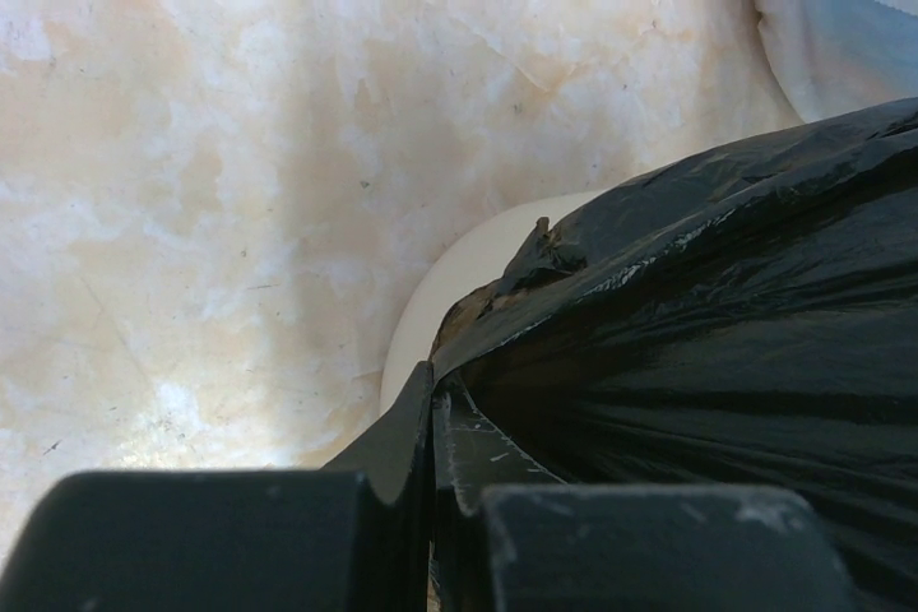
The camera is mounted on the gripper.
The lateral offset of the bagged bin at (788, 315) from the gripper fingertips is 0.090 m to the right.
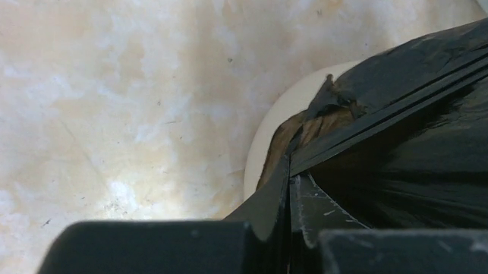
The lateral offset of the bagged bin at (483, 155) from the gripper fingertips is 0.077 m to the right.
